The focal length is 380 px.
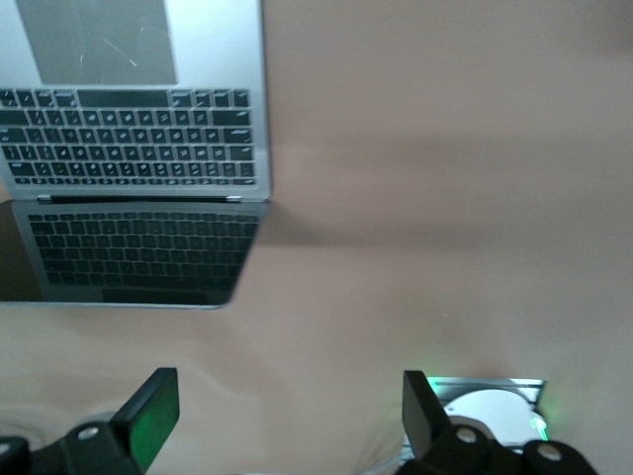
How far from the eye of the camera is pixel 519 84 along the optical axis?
38.0cm

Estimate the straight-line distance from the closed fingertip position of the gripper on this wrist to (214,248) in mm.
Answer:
191

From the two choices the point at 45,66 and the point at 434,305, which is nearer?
the point at 45,66

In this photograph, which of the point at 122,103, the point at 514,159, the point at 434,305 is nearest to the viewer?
the point at 122,103

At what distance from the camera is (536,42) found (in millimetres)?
362

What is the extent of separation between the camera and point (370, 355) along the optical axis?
21.87 inches

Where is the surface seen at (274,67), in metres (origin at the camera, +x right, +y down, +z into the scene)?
(-0.044, -0.169, 0.376)

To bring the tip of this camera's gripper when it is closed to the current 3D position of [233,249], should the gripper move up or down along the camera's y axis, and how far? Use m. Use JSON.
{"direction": "up", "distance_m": 0.050}

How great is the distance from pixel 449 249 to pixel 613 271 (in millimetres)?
216

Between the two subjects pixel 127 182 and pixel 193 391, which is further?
pixel 193 391

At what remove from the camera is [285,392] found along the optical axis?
595mm

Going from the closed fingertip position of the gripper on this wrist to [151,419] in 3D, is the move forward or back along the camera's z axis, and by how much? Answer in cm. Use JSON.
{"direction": "back", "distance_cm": 3.8}

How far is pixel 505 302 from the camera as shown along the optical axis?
50.7cm

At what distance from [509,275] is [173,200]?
0.42 m

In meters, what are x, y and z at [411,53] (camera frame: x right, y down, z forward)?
(0.090, -0.179, 0.368)

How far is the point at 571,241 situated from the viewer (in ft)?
1.52

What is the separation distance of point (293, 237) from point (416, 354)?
258mm

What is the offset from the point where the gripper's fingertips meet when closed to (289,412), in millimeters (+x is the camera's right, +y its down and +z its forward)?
(-37, 221, 454)

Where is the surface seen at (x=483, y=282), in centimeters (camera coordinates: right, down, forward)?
(21.2, 5.6, 49.3)

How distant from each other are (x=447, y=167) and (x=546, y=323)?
0.912ft

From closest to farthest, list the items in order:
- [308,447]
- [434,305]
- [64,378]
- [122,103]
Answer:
1. [122,103]
2. [434,305]
3. [64,378]
4. [308,447]

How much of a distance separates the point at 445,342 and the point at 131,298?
0.43 meters

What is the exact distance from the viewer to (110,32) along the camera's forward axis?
1.167ft

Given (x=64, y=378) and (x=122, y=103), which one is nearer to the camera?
(x=122, y=103)

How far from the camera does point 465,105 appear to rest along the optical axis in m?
0.39

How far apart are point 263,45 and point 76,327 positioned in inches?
18.10

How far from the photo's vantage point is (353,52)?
36.9 cm
